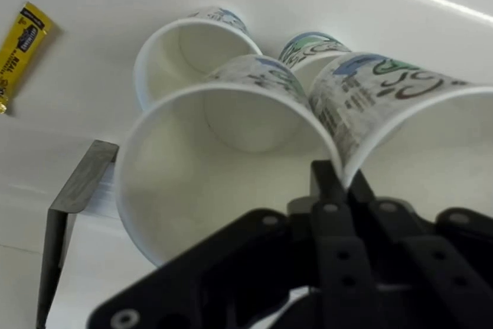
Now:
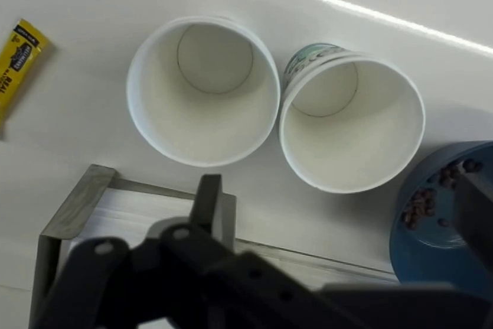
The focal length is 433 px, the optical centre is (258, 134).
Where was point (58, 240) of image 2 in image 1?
[64, 213]
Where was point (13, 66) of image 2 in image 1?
[20, 47]
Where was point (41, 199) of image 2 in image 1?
[48, 170]
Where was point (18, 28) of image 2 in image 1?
[24, 11]
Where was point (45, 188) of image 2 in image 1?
[52, 160]
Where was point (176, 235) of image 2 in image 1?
on the gripper
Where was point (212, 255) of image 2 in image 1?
on the gripper
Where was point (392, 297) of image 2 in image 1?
on the gripper
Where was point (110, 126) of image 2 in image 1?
[113, 105]
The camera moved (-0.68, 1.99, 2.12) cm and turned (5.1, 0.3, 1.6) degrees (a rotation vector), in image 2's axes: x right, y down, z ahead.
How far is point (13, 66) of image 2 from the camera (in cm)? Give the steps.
In image 1: (20, 47)
Lens distortion: small
Corrected for the turn = (20, 47) rotated by (-5.1, -0.3, -1.6) degrees = (18, 93)
Shift in y = 93 - 66 = 27 px
Pixels from centre = 93 - 134 = -41 px
Depth = (focal length * move down - pixels from centre * move ahead) / shift = (433 * 1.99 - (-41) * 2.12) / 27 = (861.67 - (-86.92)) / 27 = 948.59 / 27 = 35.1 cm
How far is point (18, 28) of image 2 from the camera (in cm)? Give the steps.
In image 1: (24, 11)
Lens distortion: small
Corrected for the turn = (24, 11) rotated by (-5.1, -0.3, -1.6) degrees = (23, 58)
Shift in y = 58 - 28 = 30 px
Pixels from centre = 58 - 134 = -76 px
Depth = (focal length * move down - pixels from centre * move ahead) / shift = (433 * 1.99 - (-76) * 2.12) / 30 = (861.67 - (-161.12)) / 30 = 1022.79 / 30 = 34.1 cm
